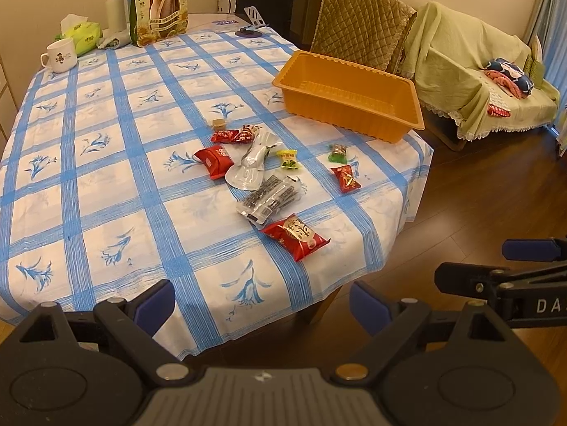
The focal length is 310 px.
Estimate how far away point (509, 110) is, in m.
1.703
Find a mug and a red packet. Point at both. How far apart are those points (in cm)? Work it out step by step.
Mug: at (59, 57), depth ≈ 63.4 cm
Red packet: at (290, 232), depth ≈ 33.9 cm
Gap across the image ≈ 73.8 cm
Depth gap = 63.4 - 33.9 = 29.5 cm
Straight-line distance = √(gap across the image² + depth gap²) = √(73.8² + 29.5²) = 79.5 cm
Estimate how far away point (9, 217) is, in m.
0.349
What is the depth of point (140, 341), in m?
0.070
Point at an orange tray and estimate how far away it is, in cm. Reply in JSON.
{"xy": [369, 94], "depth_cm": 62.8}
